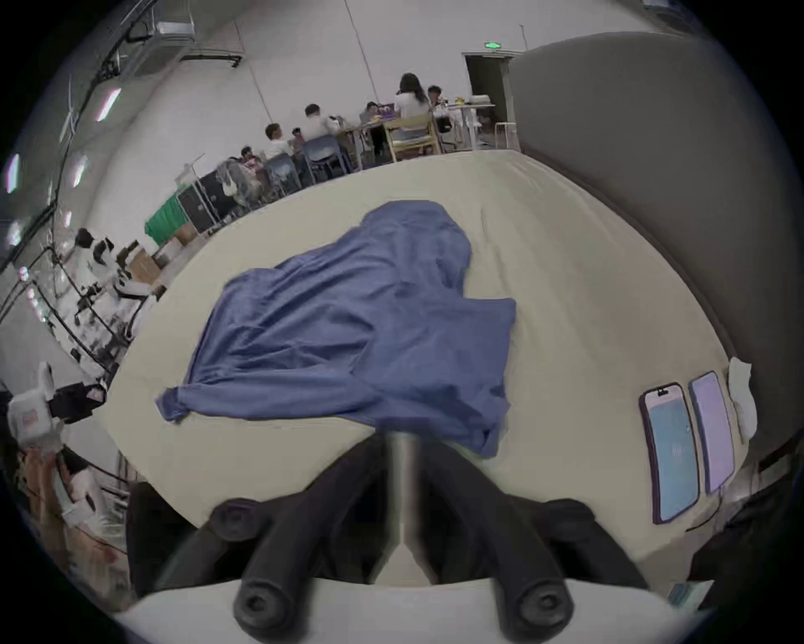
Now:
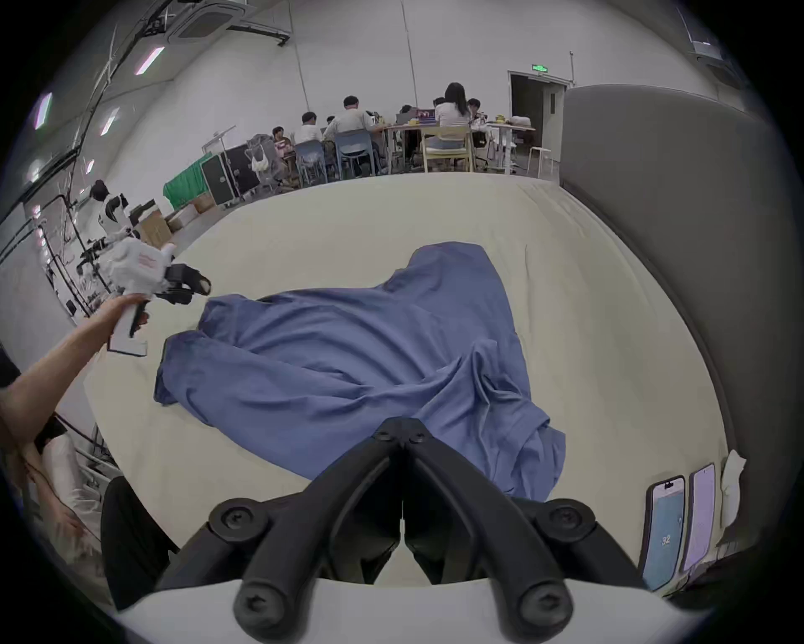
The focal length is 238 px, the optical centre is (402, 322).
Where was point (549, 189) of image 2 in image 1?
[506, 155]
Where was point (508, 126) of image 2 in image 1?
[468, 106]
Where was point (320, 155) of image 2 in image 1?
[291, 167]
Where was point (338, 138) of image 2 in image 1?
[305, 148]
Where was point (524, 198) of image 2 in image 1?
[483, 168]
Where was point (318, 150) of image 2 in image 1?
[288, 162]
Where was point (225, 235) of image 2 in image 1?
[213, 254]
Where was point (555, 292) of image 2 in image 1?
[511, 237]
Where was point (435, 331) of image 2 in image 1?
[400, 283]
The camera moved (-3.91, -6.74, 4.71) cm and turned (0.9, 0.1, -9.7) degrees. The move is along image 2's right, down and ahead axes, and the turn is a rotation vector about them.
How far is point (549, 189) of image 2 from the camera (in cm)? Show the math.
In image 1: (506, 155)
Lens distortion: too large to triangulate
Depth by eye ~ 82.0 cm
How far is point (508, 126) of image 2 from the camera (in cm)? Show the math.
In image 1: (468, 106)
Lens distortion: too large to triangulate
Depth by eye ~ 191.9 cm
